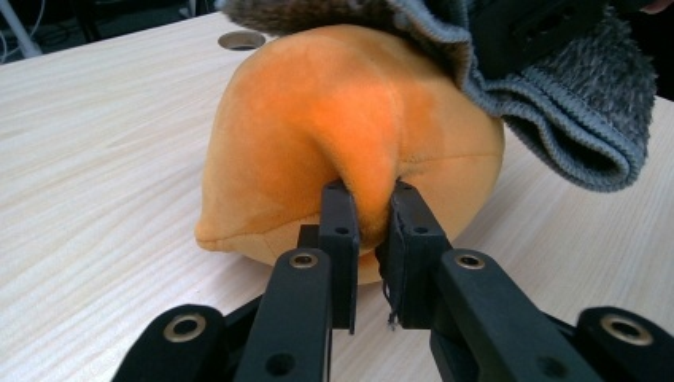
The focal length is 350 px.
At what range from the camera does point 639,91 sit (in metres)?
0.11

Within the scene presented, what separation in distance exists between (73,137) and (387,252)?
257 millimetres

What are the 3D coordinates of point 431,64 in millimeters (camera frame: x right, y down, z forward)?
(29, -39, 106)

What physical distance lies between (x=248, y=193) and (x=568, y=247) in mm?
197

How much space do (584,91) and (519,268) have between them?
11.5cm

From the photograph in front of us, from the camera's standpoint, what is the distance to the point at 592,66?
0.358ft

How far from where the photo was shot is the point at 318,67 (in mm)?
91

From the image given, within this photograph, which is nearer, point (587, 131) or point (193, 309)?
point (193, 309)

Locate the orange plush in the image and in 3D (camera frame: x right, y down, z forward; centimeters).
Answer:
(350, 120), at (0.3, -1.8, 8.9)

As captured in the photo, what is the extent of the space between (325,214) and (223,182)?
4.7cm

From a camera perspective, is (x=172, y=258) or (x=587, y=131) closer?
(x=587, y=131)

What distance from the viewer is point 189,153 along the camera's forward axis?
0.24 metres

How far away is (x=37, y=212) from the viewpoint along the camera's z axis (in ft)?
0.65

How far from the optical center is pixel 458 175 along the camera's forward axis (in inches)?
4.35

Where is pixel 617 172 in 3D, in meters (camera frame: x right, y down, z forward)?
(0.093, -0.006, 0.114)

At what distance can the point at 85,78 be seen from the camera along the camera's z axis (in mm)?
298

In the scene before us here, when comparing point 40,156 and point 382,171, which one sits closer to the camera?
point 382,171

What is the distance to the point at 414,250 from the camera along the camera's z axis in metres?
0.07
